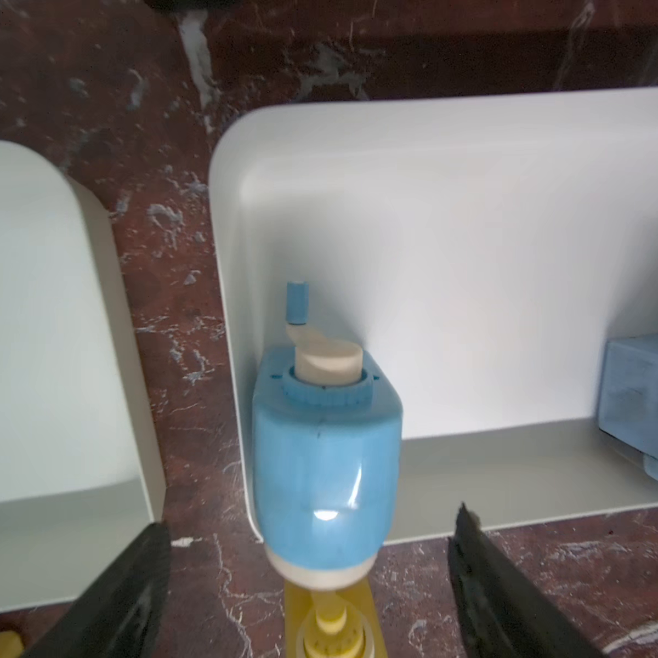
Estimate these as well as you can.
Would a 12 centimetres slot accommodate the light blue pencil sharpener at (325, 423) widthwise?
yes
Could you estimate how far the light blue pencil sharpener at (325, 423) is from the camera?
approx. 12.0 centimetres
